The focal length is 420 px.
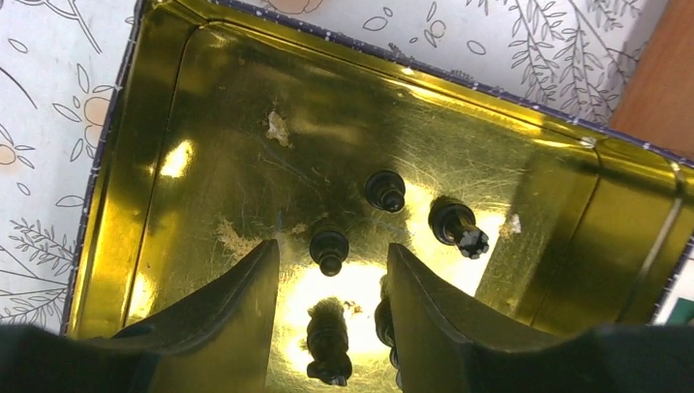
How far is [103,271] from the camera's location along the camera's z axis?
0.13 m

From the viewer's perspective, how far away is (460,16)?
15.6cm

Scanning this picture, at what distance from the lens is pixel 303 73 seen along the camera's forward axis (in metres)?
0.15

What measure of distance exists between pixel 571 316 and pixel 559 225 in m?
0.04

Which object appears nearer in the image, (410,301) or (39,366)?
(39,366)

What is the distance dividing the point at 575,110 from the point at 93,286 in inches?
7.32

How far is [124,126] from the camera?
0.368 ft

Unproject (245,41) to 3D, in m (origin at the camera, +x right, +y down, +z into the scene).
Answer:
(-0.036, -0.055, 0.147)

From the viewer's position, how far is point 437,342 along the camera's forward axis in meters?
0.07

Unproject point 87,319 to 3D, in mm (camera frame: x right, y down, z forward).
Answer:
(-83, 39, 130)

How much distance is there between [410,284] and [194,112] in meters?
0.10

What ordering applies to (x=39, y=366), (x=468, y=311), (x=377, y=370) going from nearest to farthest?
(x=39, y=366), (x=468, y=311), (x=377, y=370)

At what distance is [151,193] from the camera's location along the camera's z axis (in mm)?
157

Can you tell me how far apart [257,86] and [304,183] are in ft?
0.13

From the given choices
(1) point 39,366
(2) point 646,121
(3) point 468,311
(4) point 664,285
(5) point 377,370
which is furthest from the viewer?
(5) point 377,370

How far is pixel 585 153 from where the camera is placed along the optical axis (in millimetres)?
166

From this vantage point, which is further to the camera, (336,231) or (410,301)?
(336,231)

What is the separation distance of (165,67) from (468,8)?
11.0 cm

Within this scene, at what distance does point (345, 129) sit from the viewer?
15.8 cm

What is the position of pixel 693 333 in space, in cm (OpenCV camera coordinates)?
(2.8, 1.1, 3.4)

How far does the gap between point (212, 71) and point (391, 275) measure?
0.10 metres

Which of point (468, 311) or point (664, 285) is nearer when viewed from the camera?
point (468, 311)

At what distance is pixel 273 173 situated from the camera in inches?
6.31
